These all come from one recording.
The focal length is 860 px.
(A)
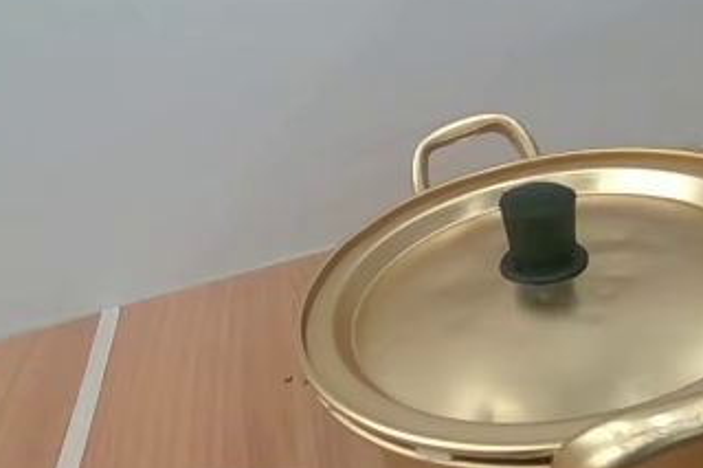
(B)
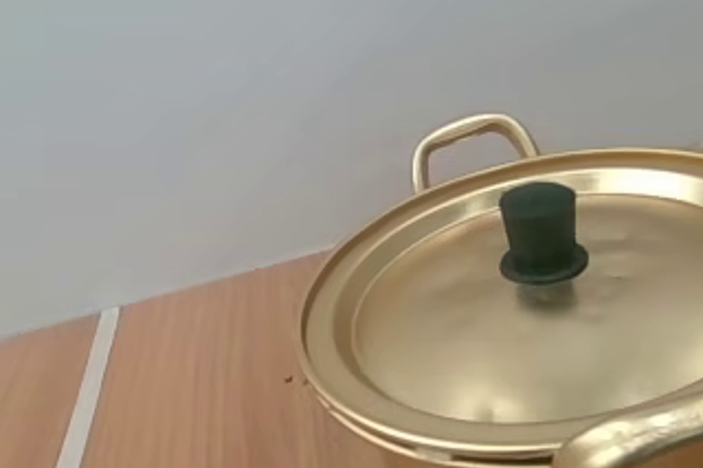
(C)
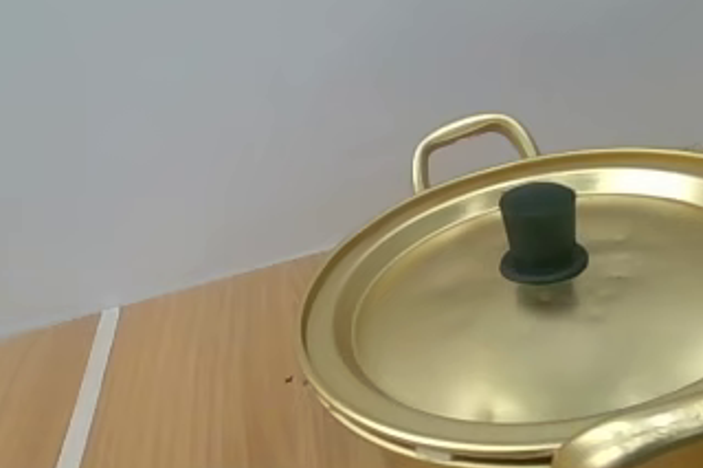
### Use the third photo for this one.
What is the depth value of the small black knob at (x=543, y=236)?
approximately 25.8 centimetres

